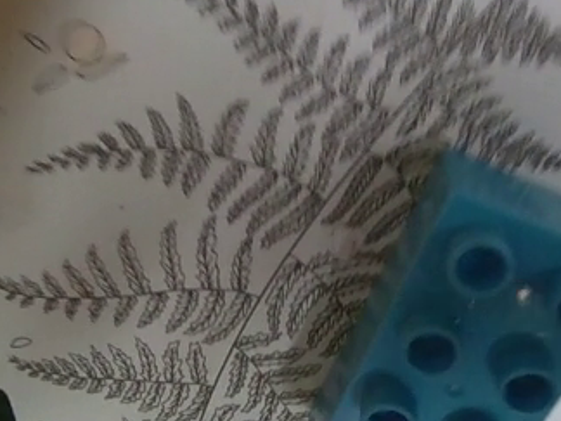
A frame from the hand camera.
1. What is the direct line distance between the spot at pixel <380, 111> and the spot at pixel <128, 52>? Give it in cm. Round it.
That's roughly 4 centimeters.
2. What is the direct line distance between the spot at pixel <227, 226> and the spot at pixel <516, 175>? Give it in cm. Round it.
That's roughly 5 centimeters.
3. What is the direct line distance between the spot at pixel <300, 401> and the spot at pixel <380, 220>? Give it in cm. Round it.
That's roughly 4 centimeters.
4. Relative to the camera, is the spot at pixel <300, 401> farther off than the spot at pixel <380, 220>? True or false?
True
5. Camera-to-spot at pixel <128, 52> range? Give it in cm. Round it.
Estimated at 12 centimeters.
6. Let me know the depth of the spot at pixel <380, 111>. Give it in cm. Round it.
Roughly 11 centimeters from the viewpoint.
